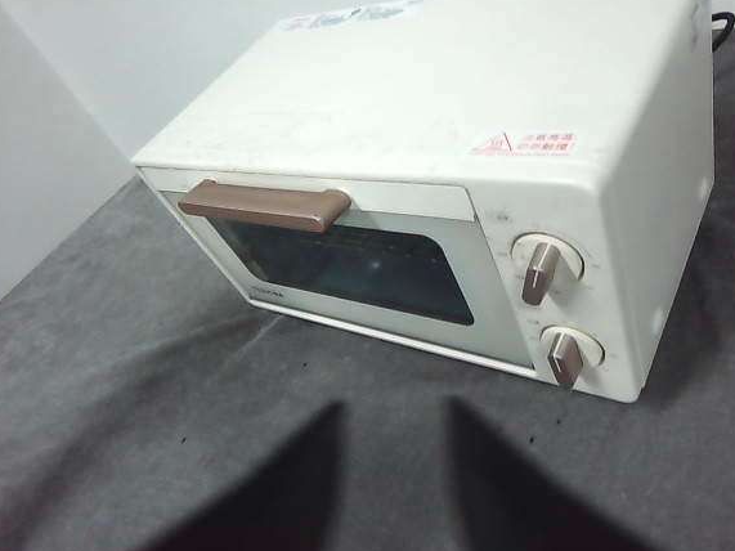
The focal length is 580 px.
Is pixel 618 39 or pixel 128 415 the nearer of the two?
pixel 618 39

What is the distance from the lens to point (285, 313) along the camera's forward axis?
55.7cm

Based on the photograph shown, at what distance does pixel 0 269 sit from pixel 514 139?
155.8 centimetres

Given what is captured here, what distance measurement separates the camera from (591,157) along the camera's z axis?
24.4cm

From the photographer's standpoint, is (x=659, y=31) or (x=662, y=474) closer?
(x=659, y=31)

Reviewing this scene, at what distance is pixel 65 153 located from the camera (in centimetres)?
152.3

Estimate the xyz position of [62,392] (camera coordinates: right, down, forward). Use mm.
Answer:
(-325, 125, 638)

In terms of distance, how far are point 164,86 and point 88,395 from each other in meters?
0.87

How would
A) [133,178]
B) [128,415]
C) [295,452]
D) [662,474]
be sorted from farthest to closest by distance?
[133,178] > [128,415] > [662,474] > [295,452]

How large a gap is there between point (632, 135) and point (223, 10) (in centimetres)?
94.6

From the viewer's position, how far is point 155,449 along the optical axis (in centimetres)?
52.4

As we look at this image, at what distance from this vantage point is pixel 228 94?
0.47 metres

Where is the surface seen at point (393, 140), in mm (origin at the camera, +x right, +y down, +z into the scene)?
(14, -74, 320)

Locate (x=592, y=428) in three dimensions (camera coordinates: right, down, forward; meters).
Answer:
(0.148, 0.100, 0.375)

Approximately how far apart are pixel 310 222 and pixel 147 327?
40.0 cm

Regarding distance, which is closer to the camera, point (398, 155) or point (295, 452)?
point (295, 452)

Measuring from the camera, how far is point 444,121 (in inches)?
12.26

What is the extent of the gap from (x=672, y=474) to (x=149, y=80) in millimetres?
1283

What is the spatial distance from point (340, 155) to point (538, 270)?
133 millimetres

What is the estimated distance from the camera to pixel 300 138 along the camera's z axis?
0.37 meters

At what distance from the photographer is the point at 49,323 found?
0.75 metres

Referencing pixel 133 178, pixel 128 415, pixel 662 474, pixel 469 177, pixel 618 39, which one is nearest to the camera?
pixel 469 177

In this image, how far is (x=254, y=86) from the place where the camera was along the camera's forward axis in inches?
17.99
